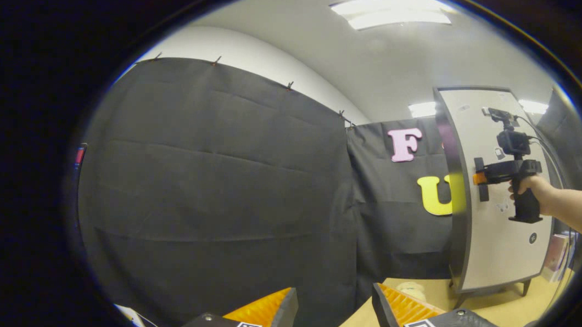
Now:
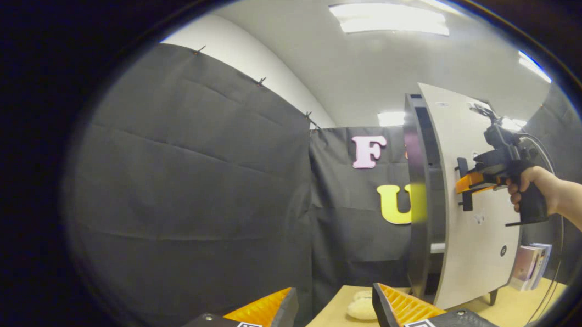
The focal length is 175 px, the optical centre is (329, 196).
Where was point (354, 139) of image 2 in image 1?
[390, 133]
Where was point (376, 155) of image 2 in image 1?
[413, 148]
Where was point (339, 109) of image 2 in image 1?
[370, 105]
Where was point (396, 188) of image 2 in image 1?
[436, 179]
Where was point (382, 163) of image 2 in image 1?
[420, 155]
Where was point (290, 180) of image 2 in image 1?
[332, 177]
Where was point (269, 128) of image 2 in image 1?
[305, 130]
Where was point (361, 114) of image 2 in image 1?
[393, 109]
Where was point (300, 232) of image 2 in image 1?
[345, 227]
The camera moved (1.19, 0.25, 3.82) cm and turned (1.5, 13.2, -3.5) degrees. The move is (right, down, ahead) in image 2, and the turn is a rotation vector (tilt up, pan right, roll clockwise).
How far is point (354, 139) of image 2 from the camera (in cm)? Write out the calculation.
Match in image 1: (390, 133)
Lens distortion: too large to triangulate
Depth ≈ 152.5 cm
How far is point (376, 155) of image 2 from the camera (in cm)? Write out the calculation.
Match in image 1: (413, 148)
Lens distortion: too large to triangulate
Depth ≈ 146.3 cm
